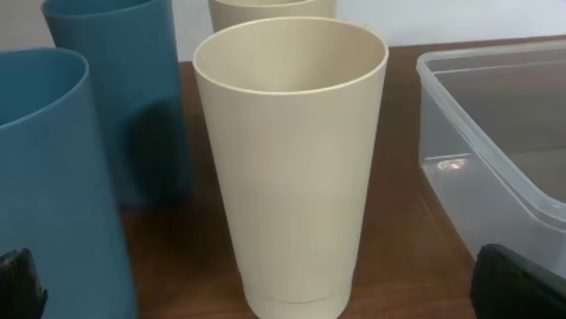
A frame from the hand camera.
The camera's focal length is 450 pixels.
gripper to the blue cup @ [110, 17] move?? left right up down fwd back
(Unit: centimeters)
left 9.4 cm, up 0.1 cm, forward 20.8 cm
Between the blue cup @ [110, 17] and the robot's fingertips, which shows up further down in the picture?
the robot's fingertips
